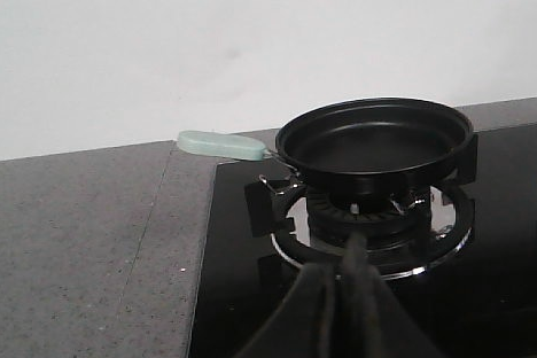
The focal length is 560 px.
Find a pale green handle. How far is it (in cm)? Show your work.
Pixel: (204, 144)
Edges: (177, 140), (266, 150)
Size in the image = sqrt((266 - 177)^2 + (150 - 140)^2) = 90 px
Physical size ≈ 6.5 cm
Depth = focal length * physical size / size in the image = 560 * 6.5 / 90 = 40.4 cm
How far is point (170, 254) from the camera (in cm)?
49.4
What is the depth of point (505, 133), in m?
0.668
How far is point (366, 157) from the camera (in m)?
0.503
